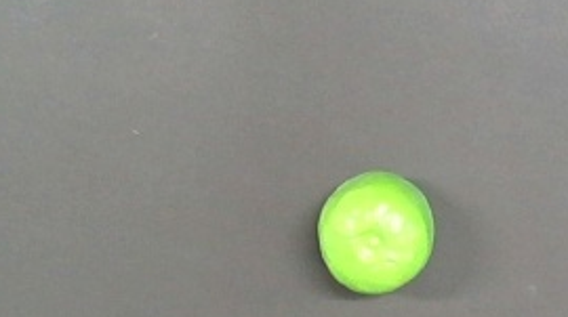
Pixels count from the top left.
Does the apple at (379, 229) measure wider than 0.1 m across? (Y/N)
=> N.
